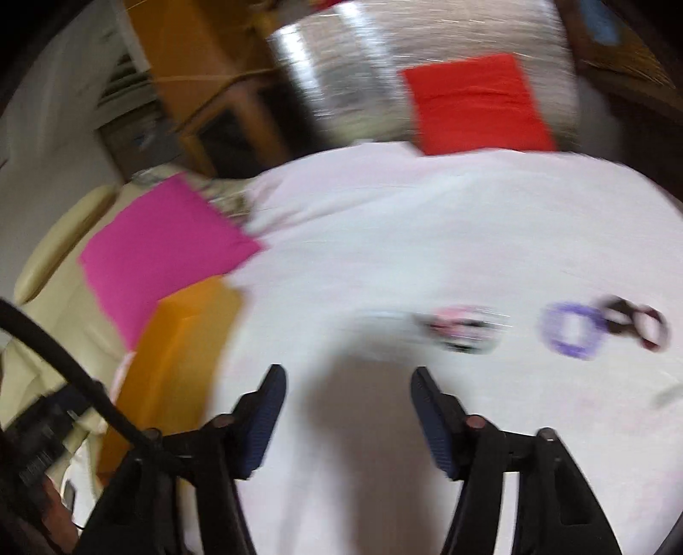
Work out how far pixel (523, 388) is from the camera's viewpoint.
Around 6.1 inches
What's the distance to pixel (561, 300) from the camera position?
Around 7.2 inches
Quick one: depth of pixel (446, 101)?
Around 21.2 inches
Is pixel (405, 466) farther from the camera than pixel (257, 321)?
No
